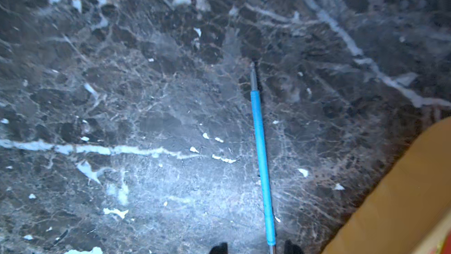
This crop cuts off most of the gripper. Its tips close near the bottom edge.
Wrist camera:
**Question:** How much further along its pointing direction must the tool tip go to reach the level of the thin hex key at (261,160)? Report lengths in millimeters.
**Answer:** 74 mm

